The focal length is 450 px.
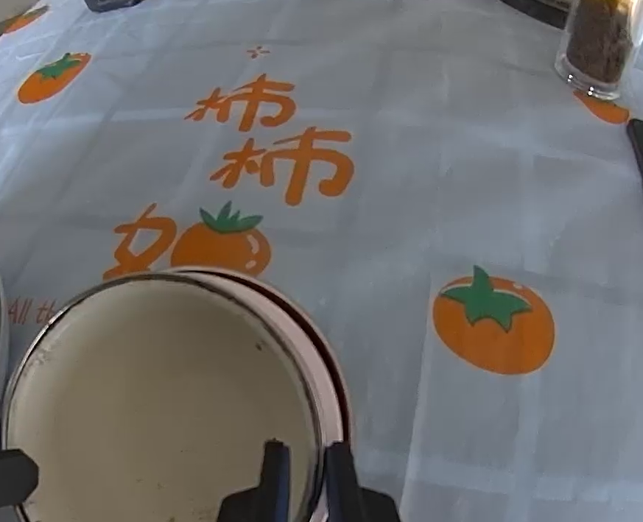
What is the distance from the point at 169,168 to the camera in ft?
0.944

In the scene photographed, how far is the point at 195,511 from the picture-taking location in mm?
140

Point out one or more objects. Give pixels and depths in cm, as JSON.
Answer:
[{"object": "cream bowl", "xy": [160, 414], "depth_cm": 15.4}, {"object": "table", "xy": [460, 81], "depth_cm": 31.8}]

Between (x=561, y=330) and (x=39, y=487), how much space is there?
24.2 centimetres

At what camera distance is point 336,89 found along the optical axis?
0.318 m

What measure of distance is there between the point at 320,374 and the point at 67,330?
9.2 cm

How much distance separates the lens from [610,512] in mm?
155

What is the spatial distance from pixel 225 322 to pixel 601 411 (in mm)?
181

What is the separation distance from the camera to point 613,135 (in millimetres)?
284

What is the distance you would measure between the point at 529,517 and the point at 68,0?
84.7 centimetres

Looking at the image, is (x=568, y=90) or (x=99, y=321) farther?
(x=568, y=90)

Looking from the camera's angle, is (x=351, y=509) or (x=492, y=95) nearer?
(x=351, y=509)

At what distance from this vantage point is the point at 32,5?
102.75 inches

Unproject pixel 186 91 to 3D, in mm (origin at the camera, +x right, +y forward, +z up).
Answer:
(-106, 338, 141)

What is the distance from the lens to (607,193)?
0.832ft

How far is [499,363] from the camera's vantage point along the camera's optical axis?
0.656 ft

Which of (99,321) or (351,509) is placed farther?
(99,321)

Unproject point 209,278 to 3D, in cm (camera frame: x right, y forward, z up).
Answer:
(-3.7, 14.8, -0.5)
